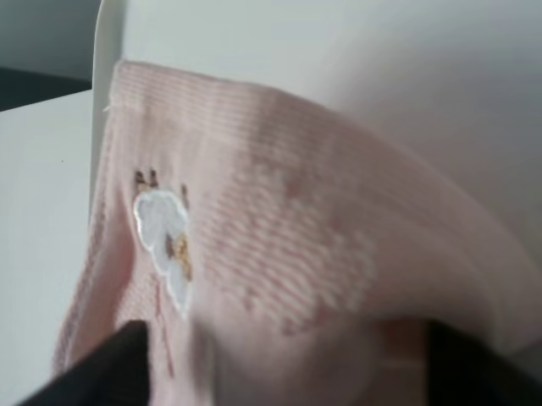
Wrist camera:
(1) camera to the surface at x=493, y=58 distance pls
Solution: approx. 14.2 cm
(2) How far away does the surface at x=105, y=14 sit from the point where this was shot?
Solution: approx. 28.7 cm
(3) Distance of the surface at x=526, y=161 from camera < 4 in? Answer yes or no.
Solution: no
